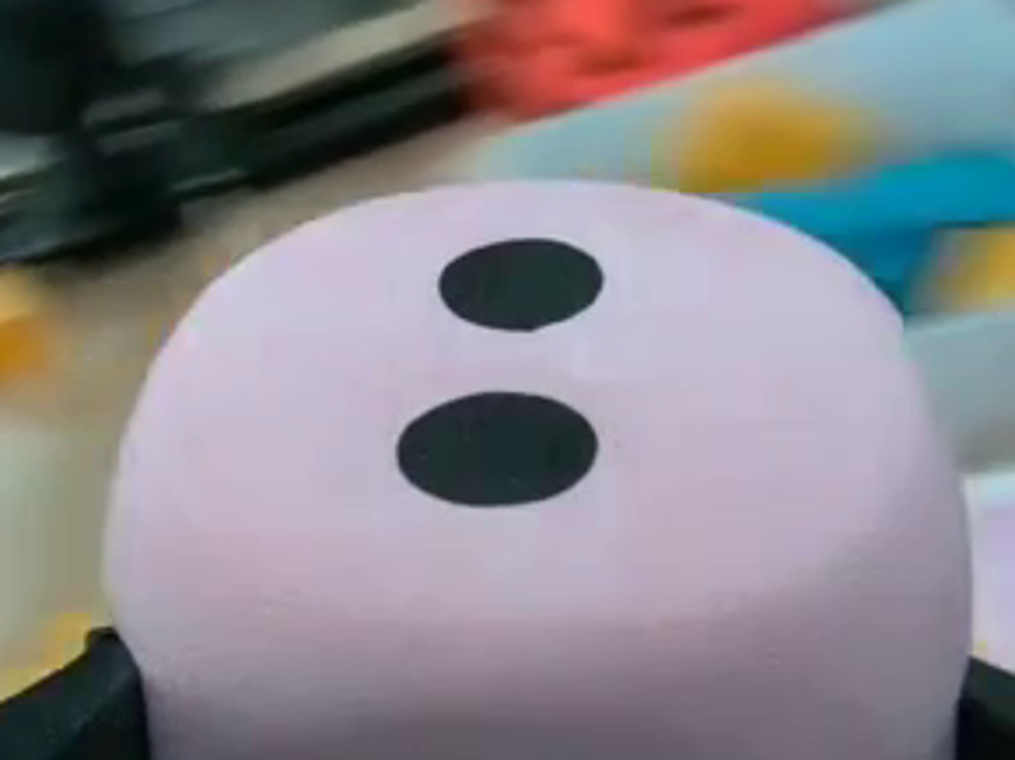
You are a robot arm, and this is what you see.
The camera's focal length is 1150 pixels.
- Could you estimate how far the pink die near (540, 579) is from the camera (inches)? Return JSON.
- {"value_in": 3.3}
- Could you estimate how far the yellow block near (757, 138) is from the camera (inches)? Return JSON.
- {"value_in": 15.4}
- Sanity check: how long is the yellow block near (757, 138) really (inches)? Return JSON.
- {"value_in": 2.8}
